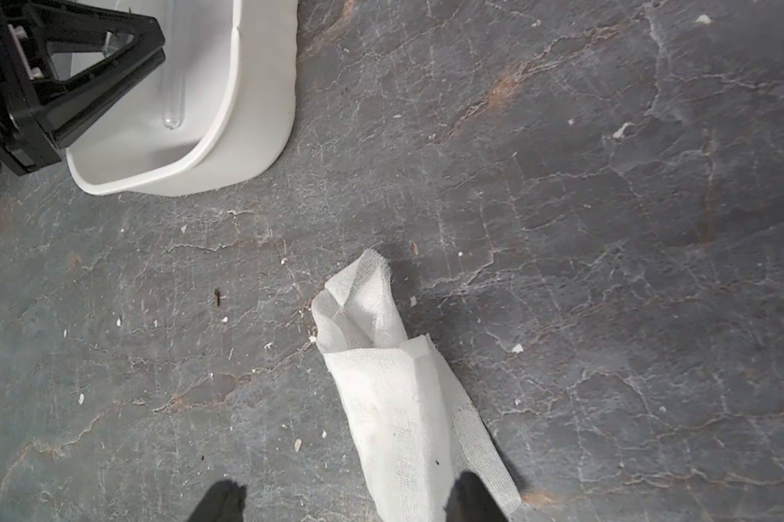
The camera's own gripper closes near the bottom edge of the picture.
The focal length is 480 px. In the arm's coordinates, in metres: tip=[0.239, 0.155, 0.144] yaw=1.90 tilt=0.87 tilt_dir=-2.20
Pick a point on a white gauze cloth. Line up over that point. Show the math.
White gauze cloth: at (418, 432)
Going straight down, the gripper lands at: (519, 432)
Error right in the image ≈ -0.030 m
Error up in the image ≈ 0.002 m
Image right, in the arm's axes = (cos(yaw), sin(yaw)) = (cos(1.90), sin(1.90)) = (-0.323, 0.946)
Image up, in the arm's axes = (-sin(yaw), cos(yaw)) = (-0.946, -0.323)
Move = error right * image right + error up * image up = -0.030 * (-0.323, 0.946) + 0.002 * (-0.946, -0.323) = (0.008, -0.029) m
Target = tip + move = (0.239, 0.155) + (0.008, -0.029) = (0.247, 0.126) m
Distance to move = sqrt(0.008^2 + (-0.029)^2) = 0.030 m
Lined up to begin with (within 0.02 m)? 0.030 >= 0.02, so no
